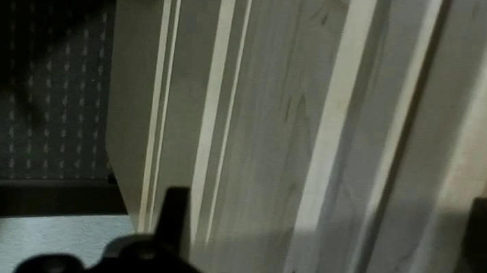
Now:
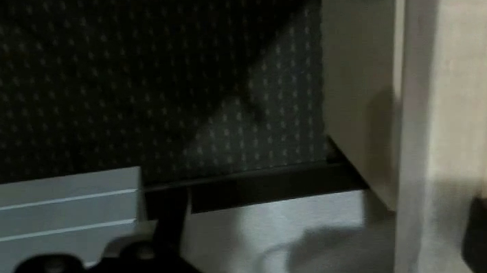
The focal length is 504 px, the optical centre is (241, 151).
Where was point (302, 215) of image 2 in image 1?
[62, 235]
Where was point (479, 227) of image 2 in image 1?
on the gripper
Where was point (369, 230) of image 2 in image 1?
hidden
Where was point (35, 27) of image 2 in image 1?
out of view
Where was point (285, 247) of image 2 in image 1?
hidden
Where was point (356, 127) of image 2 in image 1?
[124, 146]
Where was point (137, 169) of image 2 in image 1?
out of view
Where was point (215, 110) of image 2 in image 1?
out of view
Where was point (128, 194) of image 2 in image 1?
out of view
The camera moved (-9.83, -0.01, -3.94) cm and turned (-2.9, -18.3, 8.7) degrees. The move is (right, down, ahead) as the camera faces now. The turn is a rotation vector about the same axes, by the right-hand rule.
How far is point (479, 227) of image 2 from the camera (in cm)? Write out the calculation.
Same point in image 1: it moves with the camera, so can't triangulate
Depth ≈ 15.2 cm
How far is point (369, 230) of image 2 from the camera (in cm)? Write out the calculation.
Same point in image 1: hidden, so can't triangulate
Depth ≈ 81.5 cm
